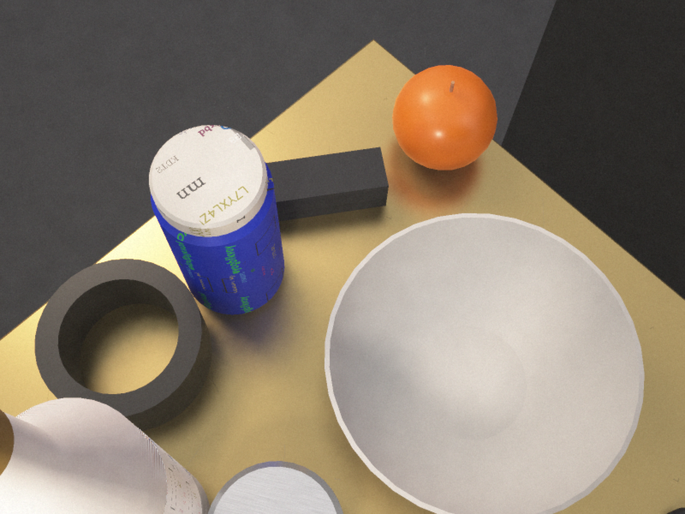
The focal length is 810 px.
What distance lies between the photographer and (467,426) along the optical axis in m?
0.538

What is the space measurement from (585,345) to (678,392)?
3.08 inches

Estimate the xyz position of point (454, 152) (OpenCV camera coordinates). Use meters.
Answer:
(0.078, -0.074, 0.568)

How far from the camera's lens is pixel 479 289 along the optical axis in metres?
0.565

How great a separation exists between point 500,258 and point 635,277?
110 mm

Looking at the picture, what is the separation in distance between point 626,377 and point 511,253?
109mm

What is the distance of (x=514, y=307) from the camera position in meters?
0.562

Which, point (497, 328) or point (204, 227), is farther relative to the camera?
point (497, 328)

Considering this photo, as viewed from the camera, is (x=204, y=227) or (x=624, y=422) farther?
(x=624, y=422)

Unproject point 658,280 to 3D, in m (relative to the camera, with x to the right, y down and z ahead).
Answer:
(0.228, 0.017, 0.584)

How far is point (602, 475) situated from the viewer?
467 mm

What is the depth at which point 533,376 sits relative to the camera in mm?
551

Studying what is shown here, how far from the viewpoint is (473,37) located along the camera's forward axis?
1.665 meters

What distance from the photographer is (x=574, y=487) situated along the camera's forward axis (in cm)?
47.8

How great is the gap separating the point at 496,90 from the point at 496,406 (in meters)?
1.175

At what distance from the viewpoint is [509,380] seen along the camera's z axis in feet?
1.805

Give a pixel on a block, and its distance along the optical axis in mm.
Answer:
(329, 183), 575 mm

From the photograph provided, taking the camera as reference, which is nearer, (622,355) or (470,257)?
(622,355)
